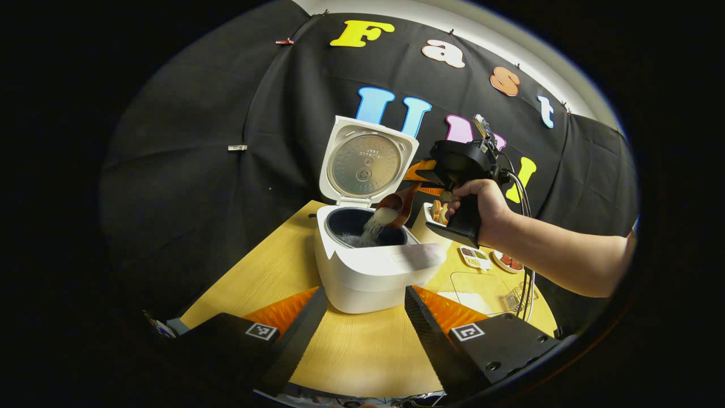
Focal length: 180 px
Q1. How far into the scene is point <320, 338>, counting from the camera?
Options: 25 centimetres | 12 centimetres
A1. 25 centimetres

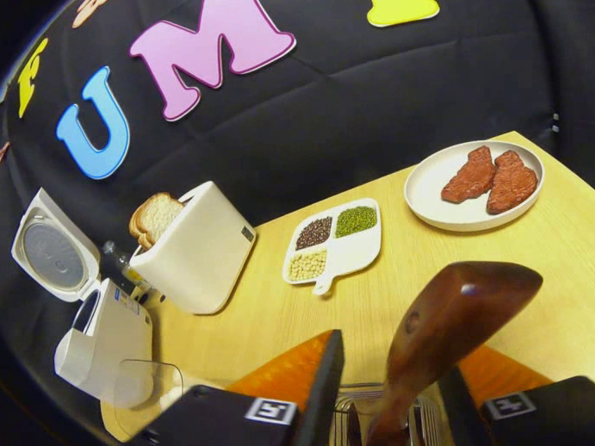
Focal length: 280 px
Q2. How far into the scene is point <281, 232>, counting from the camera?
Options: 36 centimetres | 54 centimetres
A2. 54 centimetres

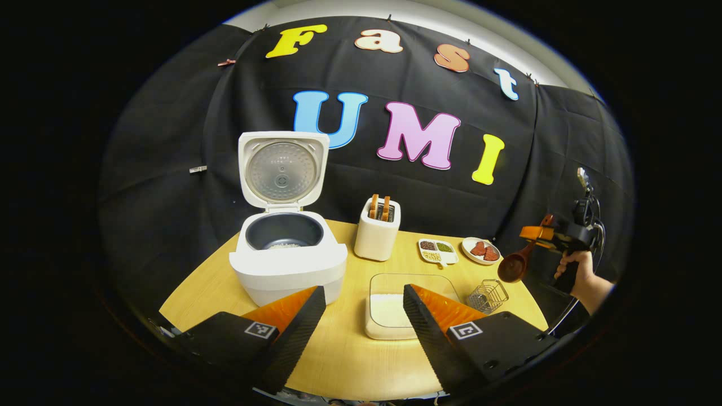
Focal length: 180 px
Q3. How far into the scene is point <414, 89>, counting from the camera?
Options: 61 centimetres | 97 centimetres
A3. 61 centimetres

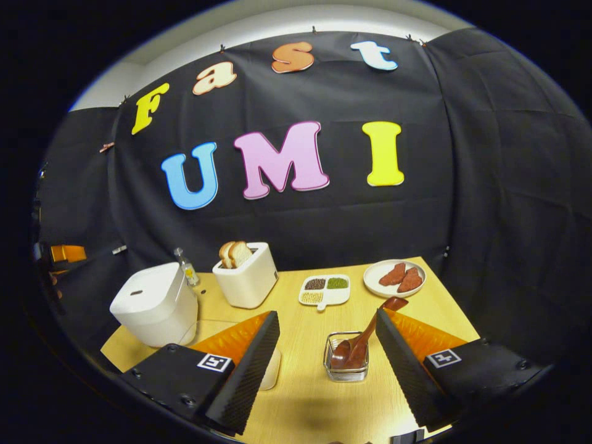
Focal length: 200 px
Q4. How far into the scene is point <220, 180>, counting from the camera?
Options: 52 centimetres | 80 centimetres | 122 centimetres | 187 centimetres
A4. 80 centimetres

